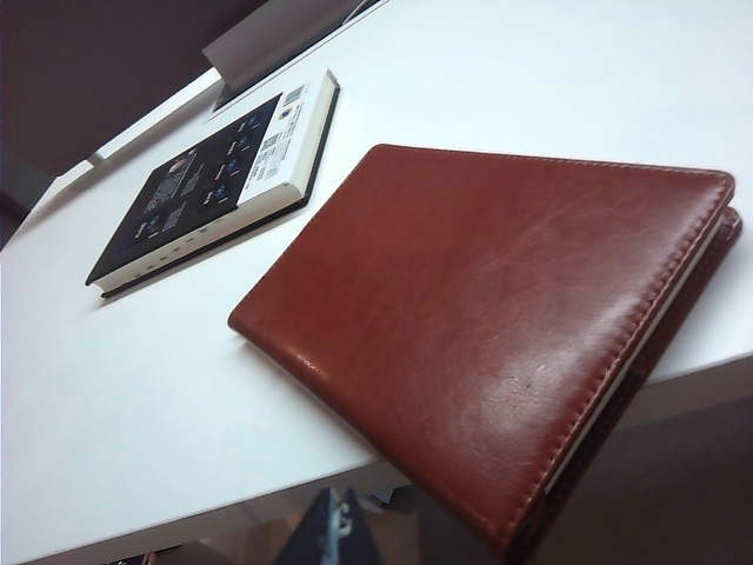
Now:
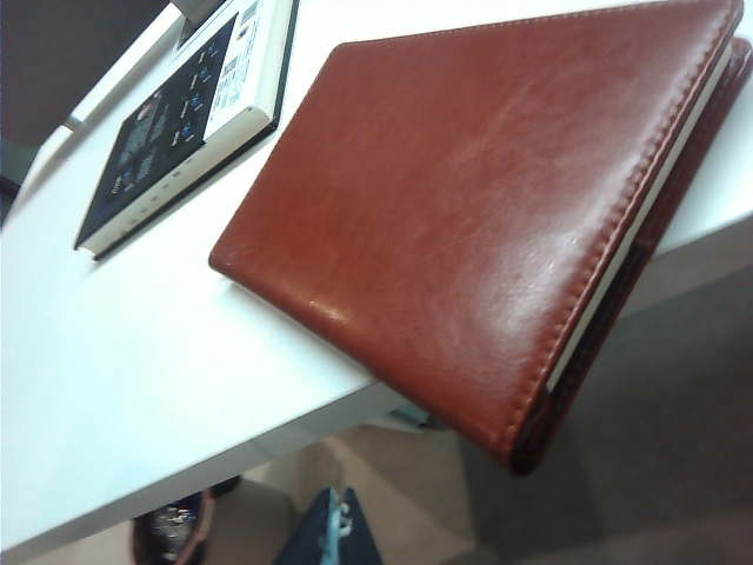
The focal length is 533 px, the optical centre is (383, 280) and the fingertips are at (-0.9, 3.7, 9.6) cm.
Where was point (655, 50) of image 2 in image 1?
[661, 208]
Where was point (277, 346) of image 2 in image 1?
[283, 413]
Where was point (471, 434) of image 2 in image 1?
[473, 525]
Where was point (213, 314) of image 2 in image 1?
[222, 372]
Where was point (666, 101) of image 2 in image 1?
[667, 255]
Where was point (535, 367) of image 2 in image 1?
[538, 471]
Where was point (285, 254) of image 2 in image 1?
[307, 327]
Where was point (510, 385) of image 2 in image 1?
[513, 484]
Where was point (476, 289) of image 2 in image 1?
[488, 390]
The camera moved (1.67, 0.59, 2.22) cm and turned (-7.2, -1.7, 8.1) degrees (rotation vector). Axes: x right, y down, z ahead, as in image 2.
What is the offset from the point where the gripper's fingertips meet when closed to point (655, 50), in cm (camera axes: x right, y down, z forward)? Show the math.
Match in image 1: (661, 208)
Lens distortion: small
Corrected for the turn = (661, 208) rotated by (7.2, 1.7, -8.1) degrees = (672, 95)
Disparity in y = 95 - 50 = 45 px
Pixels from centre = 95 - 280 = -185 px
Depth = (focal length * move down - pixels from centre * move ahead) / disparity = (533 * 0.59 - (-185) * 2.22) / 45 = (314.47 - (-410.7)) / 45 = 725.17 / 45 = 16.1 cm
Right of the camera = (x - centre x) * depth / focal length = (655 - 383) * 16.1 / 533 = 8.2 cm
Down from the camera = (y - centre y) * depth / focal length = (50 - 280) * 16.1 / 533 = -6.9 cm
From the fingertips = (right, down, depth) - fingertips = (8.2, -6.9, 16.1) - (-0.9, 3.7, 9.6) = (9.1, -10.6, 6.5) cm
Between the fingers? no
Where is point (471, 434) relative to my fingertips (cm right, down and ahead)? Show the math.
Match in image 1: (473, 525)
Lens distortion: small
Corrected for the turn = (473, 525) rotated by (7.2, 1.7, -8.1) degrees = (513, 434)
Disparity in x = 513 - 471 = 42 px
Pixels from centre = 513 - 383 = 130 px
Depth = (focal length * move right - pixels from centre * move ahead) / disparity = (533 * 1.67 - 130 * 2.22) / 42 = (890.11 - 288.6) / 42 = 601.51 / 42 = 14.3 cm
Right of the camera = (x - centre x) * depth / focal length = (471 - 383) * 14.3 / 533 = 2.4 cm
Down from the camera = (y - centre y) * depth / focal length = (434 - 280) * 14.3 / 533 = 4.1 cm
From the fingertips = (right, down, depth) - fingertips = (2.4, 4.1, 14.3) - (-0.9, 3.7, 9.6) = (3.3, 0.4, 4.7) cm
Between the fingers? no
